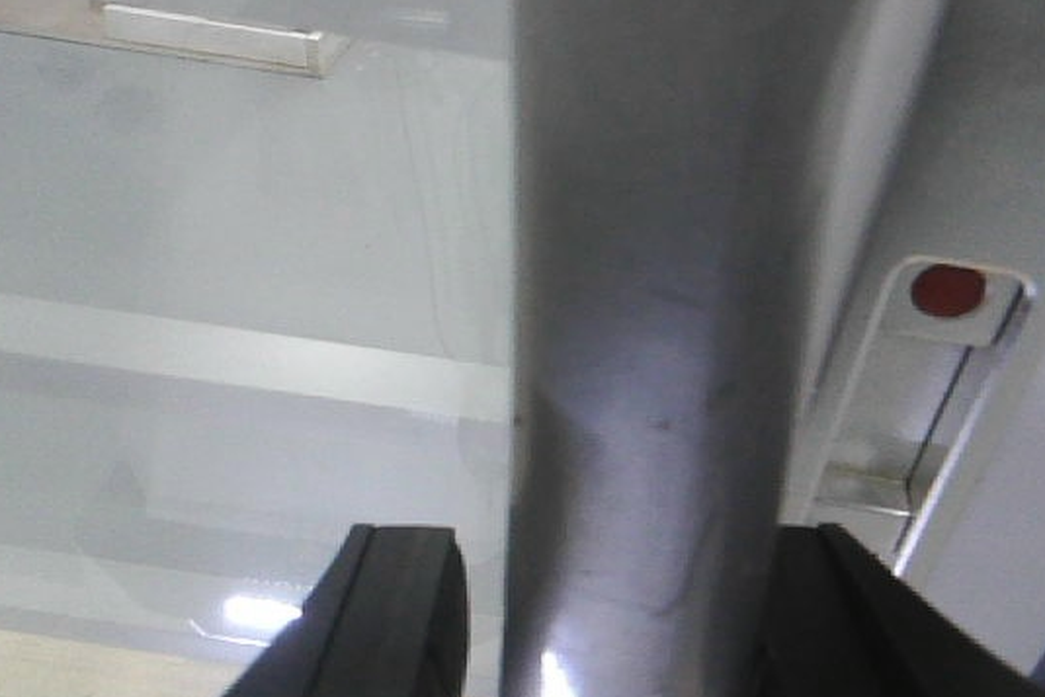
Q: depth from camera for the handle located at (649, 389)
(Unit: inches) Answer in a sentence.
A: Measured from the camera, the handle located at (649, 389) is 2.7 inches away.
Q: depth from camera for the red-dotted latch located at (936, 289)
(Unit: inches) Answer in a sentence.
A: Measured from the camera, the red-dotted latch located at (936, 289) is 7.5 inches away.
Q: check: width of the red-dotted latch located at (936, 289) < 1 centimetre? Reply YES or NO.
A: NO
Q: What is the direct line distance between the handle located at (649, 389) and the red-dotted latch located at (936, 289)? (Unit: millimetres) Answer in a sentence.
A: The estimated distance from the red-dotted latch located at (936, 289) to the handle located at (649, 389) is 136 millimetres.
